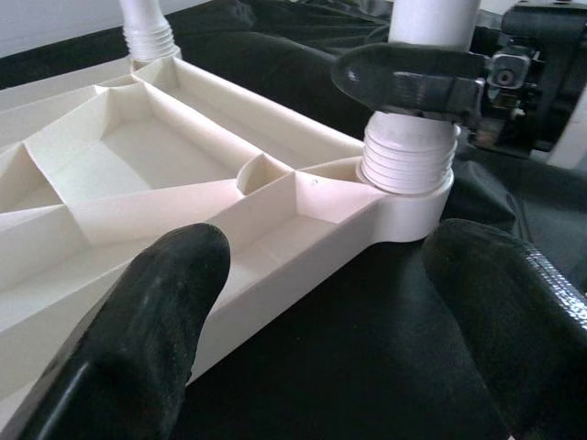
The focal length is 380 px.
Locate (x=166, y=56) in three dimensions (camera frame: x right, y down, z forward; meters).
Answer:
(-0.122, -0.152, 0.350)

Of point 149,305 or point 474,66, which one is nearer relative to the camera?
point 149,305

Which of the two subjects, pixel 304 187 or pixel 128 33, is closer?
pixel 304 187

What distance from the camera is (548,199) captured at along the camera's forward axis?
27.6 centimetres

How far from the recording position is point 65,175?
0.898 feet

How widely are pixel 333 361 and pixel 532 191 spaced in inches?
8.22

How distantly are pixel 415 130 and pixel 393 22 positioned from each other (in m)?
0.050

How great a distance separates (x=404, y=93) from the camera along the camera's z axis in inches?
6.35

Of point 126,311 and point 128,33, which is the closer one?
point 126,311

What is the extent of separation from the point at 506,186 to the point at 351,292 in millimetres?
160

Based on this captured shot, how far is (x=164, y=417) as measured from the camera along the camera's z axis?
0.215 feet

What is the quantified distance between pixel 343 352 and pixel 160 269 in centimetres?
13.9

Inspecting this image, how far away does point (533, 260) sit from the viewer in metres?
0.069

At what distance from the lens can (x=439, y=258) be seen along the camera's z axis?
0.313 feet

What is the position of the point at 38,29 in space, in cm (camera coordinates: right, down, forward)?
(-31.5, -23.2, 45.7)

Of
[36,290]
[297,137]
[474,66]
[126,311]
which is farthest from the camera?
[297,137]

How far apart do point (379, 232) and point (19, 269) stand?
7.97 inches

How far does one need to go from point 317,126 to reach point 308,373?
158mm

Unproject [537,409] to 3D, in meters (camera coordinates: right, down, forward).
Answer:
(0.041, 0.032, 0.064)

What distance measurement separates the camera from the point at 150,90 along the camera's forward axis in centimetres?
31.9

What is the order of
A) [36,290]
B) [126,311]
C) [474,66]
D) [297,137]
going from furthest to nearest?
1. [297,137]
2. [36,290]
3. [474,66]
4. [126,311]

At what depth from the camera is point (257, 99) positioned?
0.291 metres

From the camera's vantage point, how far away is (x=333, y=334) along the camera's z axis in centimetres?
19.5
